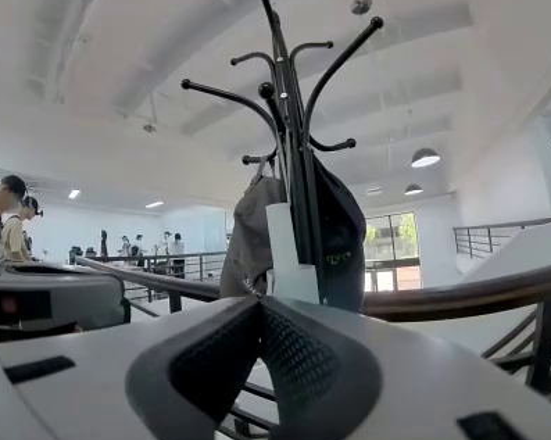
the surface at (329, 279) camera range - 0.32 m
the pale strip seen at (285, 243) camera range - 0.26 m
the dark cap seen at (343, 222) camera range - 0.33 m
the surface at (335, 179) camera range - 0.35 m
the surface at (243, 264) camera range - 0.33 m
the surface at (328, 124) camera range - 4.13 m
